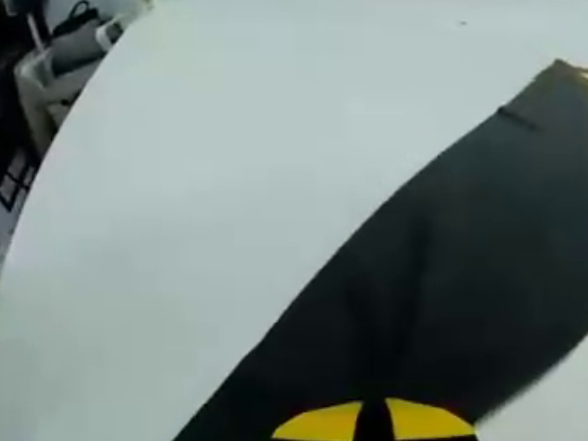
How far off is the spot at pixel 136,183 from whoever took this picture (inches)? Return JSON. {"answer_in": 9}
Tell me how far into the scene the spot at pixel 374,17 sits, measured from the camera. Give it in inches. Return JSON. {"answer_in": 15}
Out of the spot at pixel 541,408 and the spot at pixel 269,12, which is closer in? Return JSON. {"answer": "spot at pixel 541,408"}
